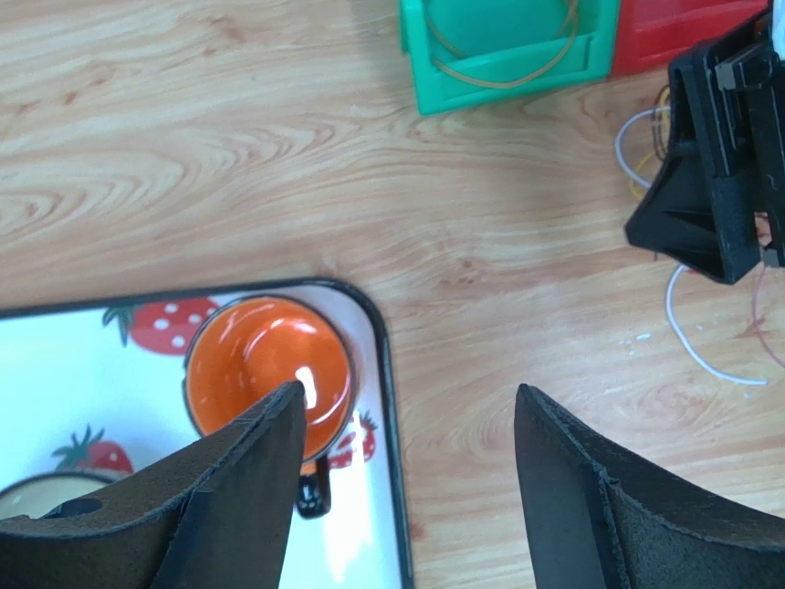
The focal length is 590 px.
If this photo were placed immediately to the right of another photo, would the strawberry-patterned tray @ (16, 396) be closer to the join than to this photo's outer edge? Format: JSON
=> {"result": "yes"}
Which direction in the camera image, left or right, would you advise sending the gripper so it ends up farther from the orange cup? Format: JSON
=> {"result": "right"}
